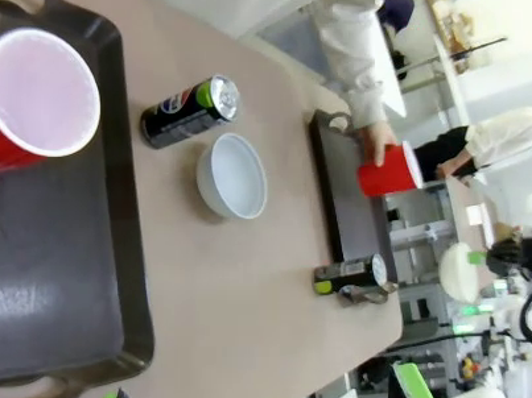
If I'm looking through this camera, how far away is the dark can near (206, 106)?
0.482m
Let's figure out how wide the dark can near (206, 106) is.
0.048m
